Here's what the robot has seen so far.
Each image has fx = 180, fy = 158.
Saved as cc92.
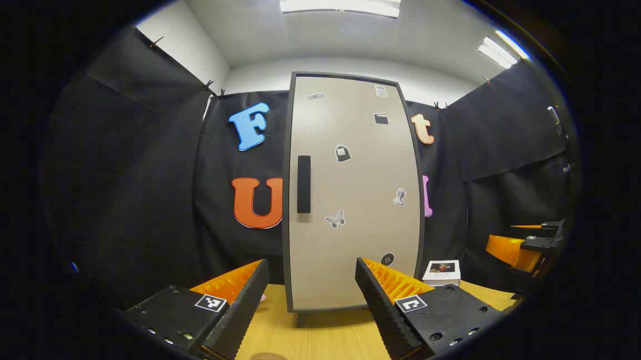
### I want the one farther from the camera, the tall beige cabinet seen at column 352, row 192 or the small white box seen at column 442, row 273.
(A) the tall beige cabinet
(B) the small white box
B

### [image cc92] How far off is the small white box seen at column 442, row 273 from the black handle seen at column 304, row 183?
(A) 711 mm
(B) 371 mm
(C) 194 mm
A

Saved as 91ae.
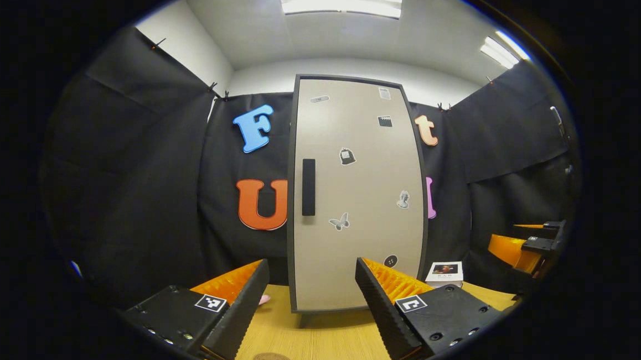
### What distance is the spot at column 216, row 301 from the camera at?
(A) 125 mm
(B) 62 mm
B

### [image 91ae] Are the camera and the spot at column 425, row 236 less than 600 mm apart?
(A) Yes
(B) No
A

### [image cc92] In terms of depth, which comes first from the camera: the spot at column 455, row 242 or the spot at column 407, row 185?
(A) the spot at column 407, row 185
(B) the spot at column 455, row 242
A

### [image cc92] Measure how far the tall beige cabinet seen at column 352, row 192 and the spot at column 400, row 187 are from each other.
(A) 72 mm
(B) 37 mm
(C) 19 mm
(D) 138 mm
D

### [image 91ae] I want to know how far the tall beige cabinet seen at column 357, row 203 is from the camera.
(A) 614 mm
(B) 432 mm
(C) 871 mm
B

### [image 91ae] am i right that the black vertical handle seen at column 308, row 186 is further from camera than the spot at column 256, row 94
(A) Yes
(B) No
B

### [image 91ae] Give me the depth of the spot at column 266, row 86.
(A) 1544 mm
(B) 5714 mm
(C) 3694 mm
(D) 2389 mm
A

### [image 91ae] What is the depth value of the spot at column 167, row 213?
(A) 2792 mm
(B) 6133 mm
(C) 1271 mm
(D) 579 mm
D

